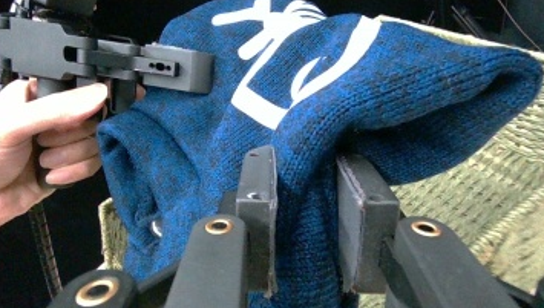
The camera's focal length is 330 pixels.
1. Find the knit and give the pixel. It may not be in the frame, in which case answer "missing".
<373, 80>
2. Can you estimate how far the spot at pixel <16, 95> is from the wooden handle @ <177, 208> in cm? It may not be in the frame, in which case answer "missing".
missing
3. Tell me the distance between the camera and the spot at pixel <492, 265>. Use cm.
19.4
